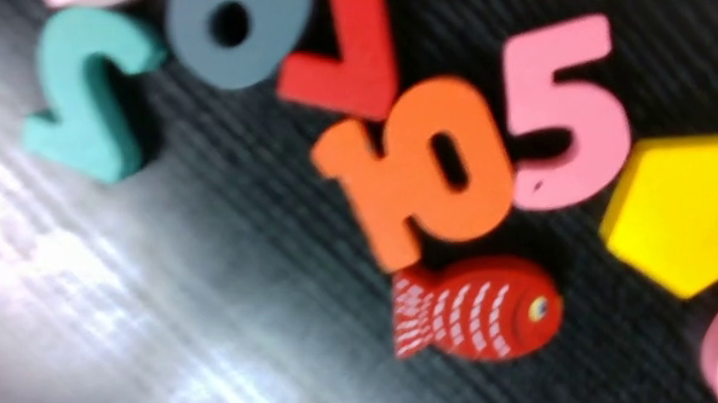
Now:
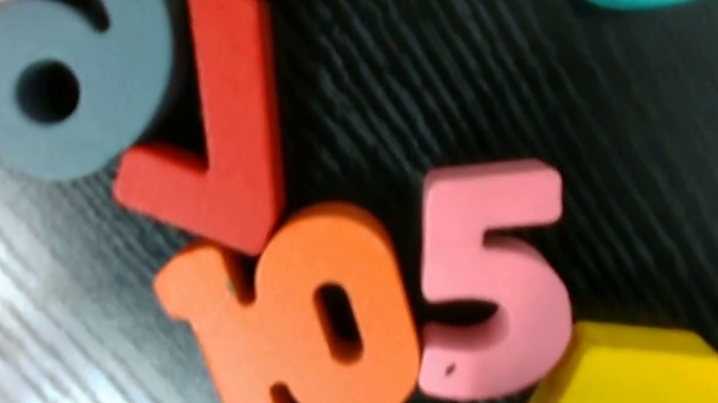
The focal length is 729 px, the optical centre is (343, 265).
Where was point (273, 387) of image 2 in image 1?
[405, 220]
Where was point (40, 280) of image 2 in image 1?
[232, 169]
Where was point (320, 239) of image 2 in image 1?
[428, 99]
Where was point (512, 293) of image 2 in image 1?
[580, 118]
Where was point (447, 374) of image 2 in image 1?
[535, 190]
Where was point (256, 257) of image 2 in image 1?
[382, 122]
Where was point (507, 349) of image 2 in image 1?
[581, 163]
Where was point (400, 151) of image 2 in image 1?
[482, 28]
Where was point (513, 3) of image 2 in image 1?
out of view
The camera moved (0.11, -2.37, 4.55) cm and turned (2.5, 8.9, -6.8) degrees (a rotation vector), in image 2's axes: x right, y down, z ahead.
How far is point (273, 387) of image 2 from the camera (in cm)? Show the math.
Same point in image 1: (405, 220)
Lens distortion: small
Without the rotation = (405, 220) rotated by (-2.5, -8.9, 6.8) degrees = (295, 253)
Shift in y = 253 - 387 = -134 px
Pixels from centre = 253 - 265 = -12 px
Depth = (focal length * move down - pixels from centre * move ahead) / shift = (729 * (-2.37) - (-12) * 4.55) / (-134) = (-1727.73 - (-54.6)) / (-134) = -1673.13 / (-134) = 12.5 cm
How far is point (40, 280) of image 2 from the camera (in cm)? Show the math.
Same point in image 1: (232, 169)
Lens distortion: small
Without the rotation = (232, 169) rotated by (-2.5, -8.9, 6.8) degrees = (124, 179)
Shift in y = 179 - 280 = -101 px
Pixels from centre = 179 - 265 = -86 px
Depth = (focal length * move down - pixels from centre * move ahead) / shift = (729 * (-2.37) - (-86) * 4.55) / (-101) = (-1727.73 - (-391.3)) / (-101) = -1336.43 / (-101) = 13.2 cm
